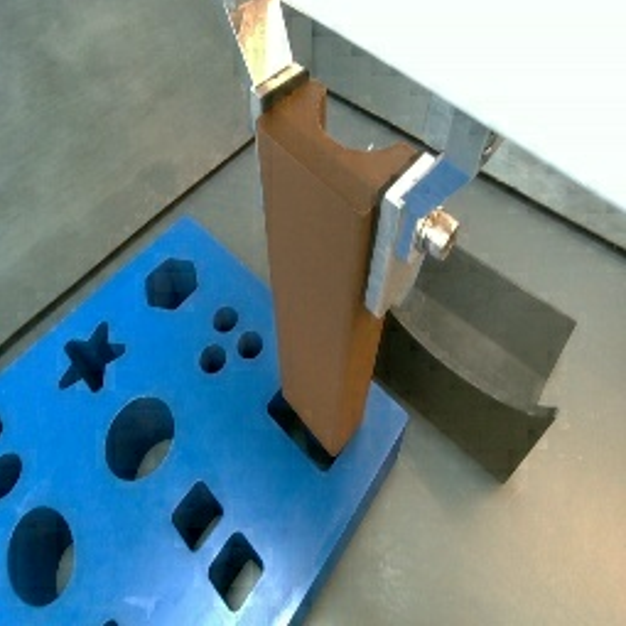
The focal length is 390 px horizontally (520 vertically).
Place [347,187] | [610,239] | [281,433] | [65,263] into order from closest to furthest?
[347,187] → [281,433] → [65,263] → [610,239]

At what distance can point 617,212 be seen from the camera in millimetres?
364

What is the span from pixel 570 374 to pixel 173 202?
1.311 feet

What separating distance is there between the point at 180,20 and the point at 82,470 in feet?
1.159

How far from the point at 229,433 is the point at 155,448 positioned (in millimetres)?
81

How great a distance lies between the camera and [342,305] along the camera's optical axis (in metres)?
0.142

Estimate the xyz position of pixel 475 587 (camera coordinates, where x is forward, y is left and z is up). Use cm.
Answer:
(24.3, -10.2, -13.0)

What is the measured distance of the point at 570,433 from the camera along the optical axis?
0.291 meters

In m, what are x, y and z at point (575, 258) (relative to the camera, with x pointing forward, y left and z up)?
(0.374, -0.254, 0.039)

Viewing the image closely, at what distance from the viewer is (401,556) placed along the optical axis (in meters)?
0.252

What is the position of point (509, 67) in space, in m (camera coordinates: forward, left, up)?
(0.065, -0.033, 0.031)

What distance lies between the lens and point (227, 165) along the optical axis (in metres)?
0.451

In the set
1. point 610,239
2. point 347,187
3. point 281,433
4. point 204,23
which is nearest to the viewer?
point 347,187

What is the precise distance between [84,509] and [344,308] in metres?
0.184

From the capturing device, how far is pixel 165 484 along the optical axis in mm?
224

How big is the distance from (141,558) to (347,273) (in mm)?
170

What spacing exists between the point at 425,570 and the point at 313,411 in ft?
0.380

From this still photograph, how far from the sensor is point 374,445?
236 mm

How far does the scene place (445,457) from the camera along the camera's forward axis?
28.3 centimetres

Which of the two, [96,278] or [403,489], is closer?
[403,489]

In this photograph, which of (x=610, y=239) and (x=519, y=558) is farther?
(x=610, y=239)

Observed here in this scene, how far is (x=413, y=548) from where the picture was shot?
25.4 centimetres
